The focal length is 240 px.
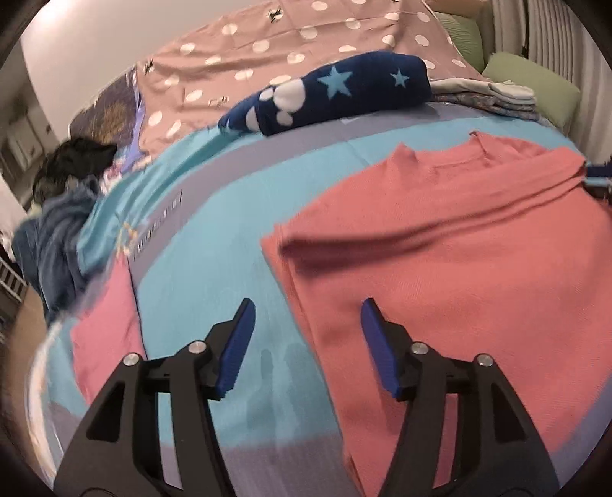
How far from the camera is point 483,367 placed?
0.058 metres

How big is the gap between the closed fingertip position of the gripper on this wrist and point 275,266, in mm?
41

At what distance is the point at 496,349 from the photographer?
0.089 meters

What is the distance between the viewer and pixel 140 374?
56mm

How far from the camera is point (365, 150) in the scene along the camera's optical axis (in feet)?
0.783

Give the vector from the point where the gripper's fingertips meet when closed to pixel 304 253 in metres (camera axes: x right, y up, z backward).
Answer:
(-0.001, 0.028, -0.016)

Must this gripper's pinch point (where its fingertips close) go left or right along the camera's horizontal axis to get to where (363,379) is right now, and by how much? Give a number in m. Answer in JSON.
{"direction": "right", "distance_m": 0.029}

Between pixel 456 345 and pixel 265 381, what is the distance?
0.365 ft

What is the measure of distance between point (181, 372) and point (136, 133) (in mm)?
1024

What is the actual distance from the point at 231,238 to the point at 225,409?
0.143m

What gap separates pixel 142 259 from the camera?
0.336 metres

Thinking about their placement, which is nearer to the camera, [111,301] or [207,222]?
[207,222]

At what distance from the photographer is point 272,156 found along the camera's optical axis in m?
0.283

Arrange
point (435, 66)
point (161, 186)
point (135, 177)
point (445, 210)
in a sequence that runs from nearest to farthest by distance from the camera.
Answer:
point (445, 210) → point (161, 186) → point (135, 177) → point (435, 66)

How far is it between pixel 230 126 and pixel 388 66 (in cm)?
28.7

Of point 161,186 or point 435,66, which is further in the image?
point 435,66

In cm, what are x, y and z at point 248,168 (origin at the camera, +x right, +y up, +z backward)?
(-7.2, 9.2, -27.7)

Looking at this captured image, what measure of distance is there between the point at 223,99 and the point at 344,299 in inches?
29.33

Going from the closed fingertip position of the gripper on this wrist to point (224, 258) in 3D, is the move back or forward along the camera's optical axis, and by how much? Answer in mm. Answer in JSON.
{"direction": "forward", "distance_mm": 65}

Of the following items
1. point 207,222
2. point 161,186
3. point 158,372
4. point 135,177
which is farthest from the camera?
point 135,177

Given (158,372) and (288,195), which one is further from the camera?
(288,195)

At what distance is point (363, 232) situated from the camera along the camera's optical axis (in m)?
0.146

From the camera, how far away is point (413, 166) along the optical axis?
0.199 metres

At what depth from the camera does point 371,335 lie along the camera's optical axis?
10.0cm

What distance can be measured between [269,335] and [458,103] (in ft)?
1.542

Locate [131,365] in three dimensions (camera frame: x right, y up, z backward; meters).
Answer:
(-0.063, -0.044, -0.058)

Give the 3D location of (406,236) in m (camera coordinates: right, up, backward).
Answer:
(0.066, 0.004, -0.146)
